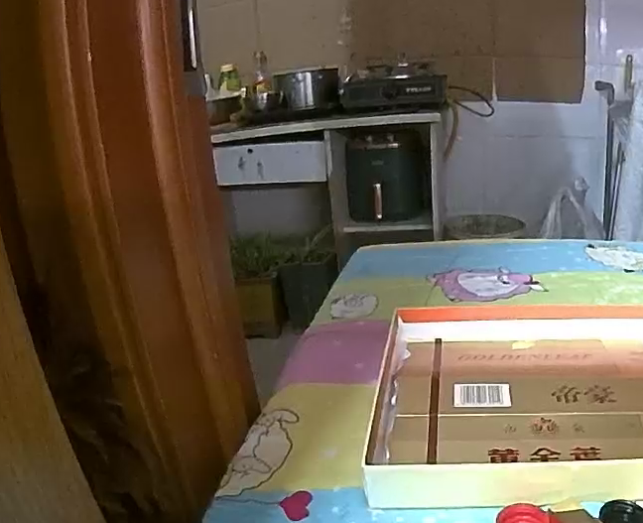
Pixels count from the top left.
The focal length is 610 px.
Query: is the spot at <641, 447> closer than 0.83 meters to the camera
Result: yes
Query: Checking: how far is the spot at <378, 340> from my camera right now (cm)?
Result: 55 centimeters
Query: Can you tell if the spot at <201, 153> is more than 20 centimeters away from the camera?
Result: yes
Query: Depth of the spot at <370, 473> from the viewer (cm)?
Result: 33 centimeters
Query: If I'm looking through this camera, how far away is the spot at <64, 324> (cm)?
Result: 33 centimeters
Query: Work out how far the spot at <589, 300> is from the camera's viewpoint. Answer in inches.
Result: 23 inches
